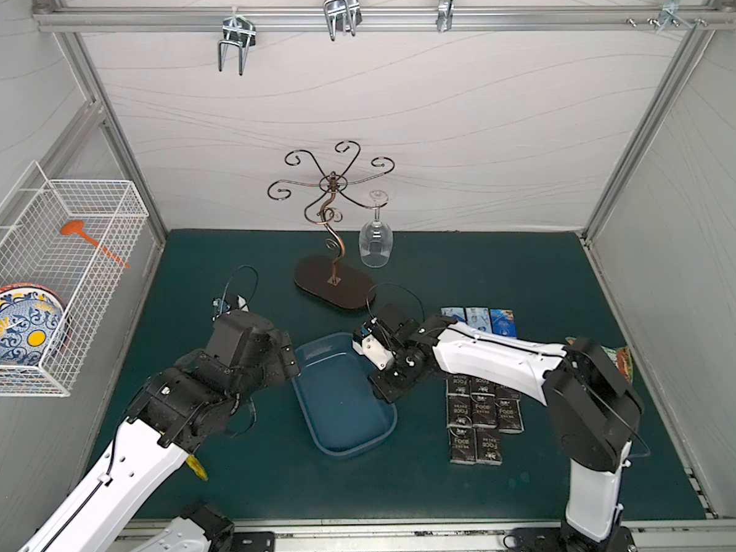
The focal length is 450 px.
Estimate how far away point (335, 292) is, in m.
1.10
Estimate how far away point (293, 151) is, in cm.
93.2
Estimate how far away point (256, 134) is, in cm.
104.3
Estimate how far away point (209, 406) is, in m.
0.48
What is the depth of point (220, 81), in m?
0.94
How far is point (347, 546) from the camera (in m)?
0.76
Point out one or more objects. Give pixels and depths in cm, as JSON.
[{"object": "black Face pack in box", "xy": [462, 445], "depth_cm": 85.3}, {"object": "white wire basket", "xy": [24, 307], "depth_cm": 63.3}, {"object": "aluminium base rail", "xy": [412, 548], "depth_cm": 76.8}, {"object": "metal scroll cup stand", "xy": [321, 279], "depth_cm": 110.6}, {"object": "blue yellow patterned plate", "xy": [18, 324], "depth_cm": 63.6}, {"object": "orange plastic spoon", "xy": [76, 227], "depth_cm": 79.6}]
